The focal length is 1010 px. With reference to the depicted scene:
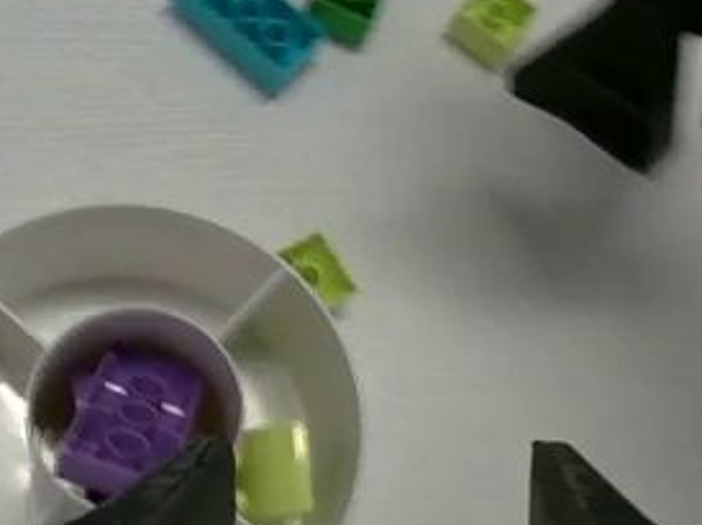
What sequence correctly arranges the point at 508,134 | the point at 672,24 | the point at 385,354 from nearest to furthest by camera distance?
the point at 672,24 < the point at 385,354 < the point at 508,134

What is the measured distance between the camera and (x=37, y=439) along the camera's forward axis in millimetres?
287

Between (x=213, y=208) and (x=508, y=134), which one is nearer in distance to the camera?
(x=213, y=208)

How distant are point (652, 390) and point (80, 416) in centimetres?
28.8

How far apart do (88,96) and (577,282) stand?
24.0 cm

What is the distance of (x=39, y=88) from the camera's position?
0.448 metres

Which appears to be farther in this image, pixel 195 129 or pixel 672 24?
pixel 195 129

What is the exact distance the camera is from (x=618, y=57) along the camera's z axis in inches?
14.16

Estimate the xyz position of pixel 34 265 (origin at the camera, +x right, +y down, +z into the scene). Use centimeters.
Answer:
(-10.9, 0.2, 35.5)

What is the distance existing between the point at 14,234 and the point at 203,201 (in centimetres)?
12.8

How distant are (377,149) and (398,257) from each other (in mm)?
54

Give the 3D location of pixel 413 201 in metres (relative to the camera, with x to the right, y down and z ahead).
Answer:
(0.030, -0.028, 0.475)

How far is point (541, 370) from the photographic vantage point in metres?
0.461

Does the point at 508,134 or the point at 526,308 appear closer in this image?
the point at 526,308

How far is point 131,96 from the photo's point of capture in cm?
45.7

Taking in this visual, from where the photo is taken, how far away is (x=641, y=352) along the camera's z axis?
47.8 cm

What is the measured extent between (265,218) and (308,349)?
109 mm

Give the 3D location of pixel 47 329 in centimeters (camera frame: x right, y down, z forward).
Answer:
(-11.5, 2.6, 39.0)

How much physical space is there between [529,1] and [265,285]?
246 millimetres

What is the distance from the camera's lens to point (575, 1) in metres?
0.542

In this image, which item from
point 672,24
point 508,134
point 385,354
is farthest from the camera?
point 508,134

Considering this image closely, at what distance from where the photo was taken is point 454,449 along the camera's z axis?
437 mm

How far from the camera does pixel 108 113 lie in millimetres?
452
